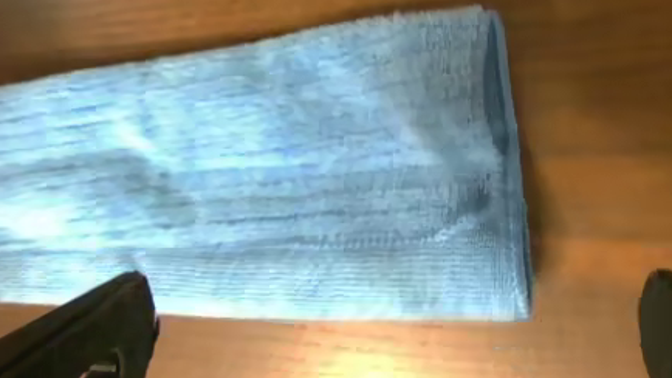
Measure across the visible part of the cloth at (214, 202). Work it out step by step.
Real size ≈ 10.7 cm
Endpoints: (214, 50), (214, 315)
Size in pixels = 315 − 50 = 265 px
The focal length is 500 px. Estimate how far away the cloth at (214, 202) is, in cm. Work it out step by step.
Distance from the camera = focal length × real size ÷ size in pixels = 500 × 10.7 ÷ 265 = 20.2 cm
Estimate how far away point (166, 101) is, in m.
0.208
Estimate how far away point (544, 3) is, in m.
0.187
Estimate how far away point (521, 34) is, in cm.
18.8
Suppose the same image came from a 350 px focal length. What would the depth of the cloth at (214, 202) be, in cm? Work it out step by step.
Distance from the camera = focal length × real size ÷ size in pixels = 350 × 10.7 ÷ 265 = 14.1 cm
